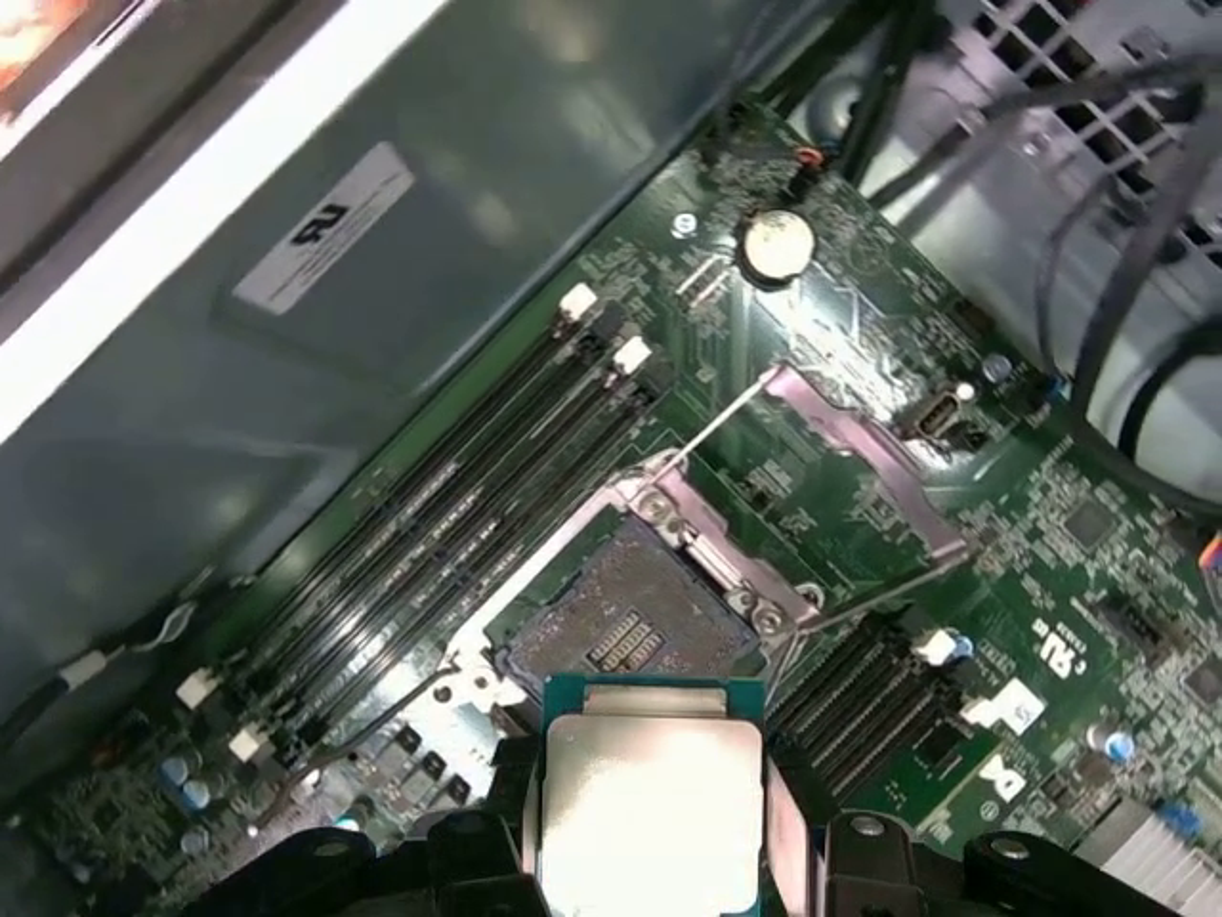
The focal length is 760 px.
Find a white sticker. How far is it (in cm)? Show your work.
Location: (379, 180)
Edge pixels: (256, 304), (400, 160)
Span in pixels = √((400 − 256)² + (304 − 160)²) = 204 px
Actual span ≈ 3.0 cm
Distance from the camera = focal length × actual span / span in pixels = 760 × 3.0 / 204 = 11.2 cm
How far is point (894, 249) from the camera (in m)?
0.22
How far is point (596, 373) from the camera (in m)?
0.21
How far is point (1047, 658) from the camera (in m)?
0.22
